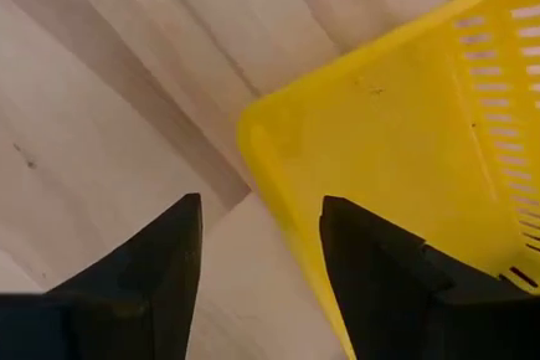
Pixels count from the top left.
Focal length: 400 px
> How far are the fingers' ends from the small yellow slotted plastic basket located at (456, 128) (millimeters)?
That's about 127 mm.
